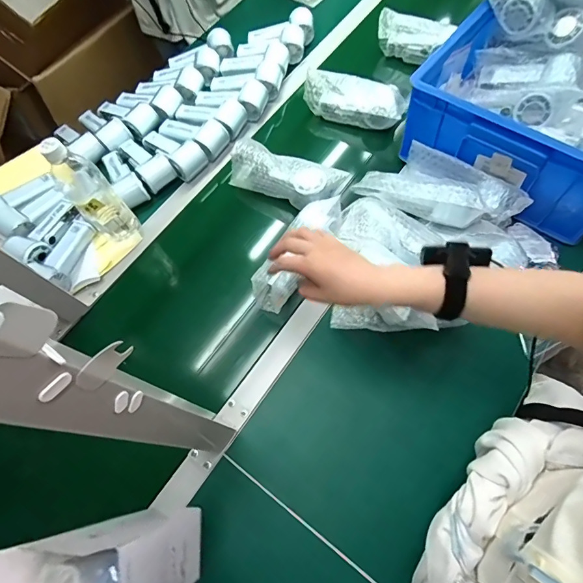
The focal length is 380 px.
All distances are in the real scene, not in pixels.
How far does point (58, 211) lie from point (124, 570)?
615 millimetres

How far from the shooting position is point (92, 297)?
2.174 feet

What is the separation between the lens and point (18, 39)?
0.927m

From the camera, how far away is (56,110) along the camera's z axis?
3.295ft

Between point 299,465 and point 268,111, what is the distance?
695 mm

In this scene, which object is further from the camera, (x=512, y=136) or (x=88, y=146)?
(x=88, y=146)

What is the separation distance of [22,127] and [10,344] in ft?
4.017

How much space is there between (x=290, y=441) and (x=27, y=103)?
115.1cm

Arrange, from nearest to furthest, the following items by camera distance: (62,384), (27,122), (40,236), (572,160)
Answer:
(62,384), (572,160), (40,236), (27,122)

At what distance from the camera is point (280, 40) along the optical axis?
848mm

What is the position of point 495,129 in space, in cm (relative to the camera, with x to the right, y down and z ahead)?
(28.8, -22.9, 53.4)

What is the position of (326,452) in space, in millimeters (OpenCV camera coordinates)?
(52, 239, 561)

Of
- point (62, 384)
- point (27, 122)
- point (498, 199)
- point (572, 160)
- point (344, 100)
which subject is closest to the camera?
point (62, 384)

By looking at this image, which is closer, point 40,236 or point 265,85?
point 40,236

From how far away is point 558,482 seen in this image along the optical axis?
1.158 feet

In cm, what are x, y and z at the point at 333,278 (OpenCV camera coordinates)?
(4.4, -1.4, 39.3)

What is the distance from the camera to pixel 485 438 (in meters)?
0.414

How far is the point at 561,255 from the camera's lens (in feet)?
2.029

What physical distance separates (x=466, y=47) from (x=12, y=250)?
828mm

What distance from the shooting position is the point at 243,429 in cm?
54.5

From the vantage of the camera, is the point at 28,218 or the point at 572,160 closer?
the point at 572,160

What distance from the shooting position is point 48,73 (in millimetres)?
949

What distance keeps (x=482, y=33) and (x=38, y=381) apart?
32.78 inches
